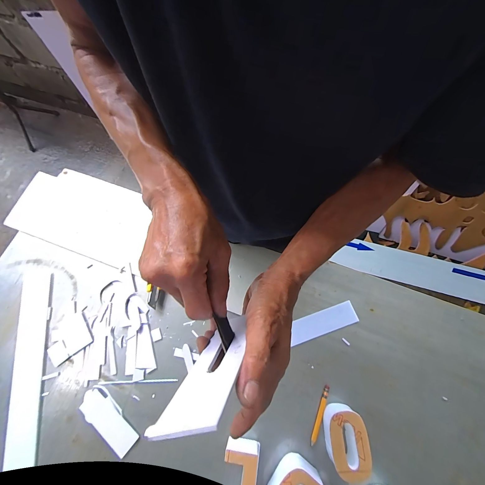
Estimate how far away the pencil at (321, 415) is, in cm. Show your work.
Edges: (327, 385), (312, 446)
Physical size across the view ≈ 10.2 cm
Size in pixels = √((327 - 312)² + (446 - 385)²) = 63 px
Focal length ≈ 240 px
Distance = focal length × physical size / size in pixels = 240 × 10.2 / 63 = 38.9 cm
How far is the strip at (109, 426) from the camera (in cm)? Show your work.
Edges: (86, 391), (129, 450)
Physical size across the view ≈ 12.3 cm
Size in pixels = √((129 - 86)² + (450 - 391)²) = 73 px
Distance = focal length × physical size / size in pixels = 240 × 12.3 / 73 = 40.4 cm
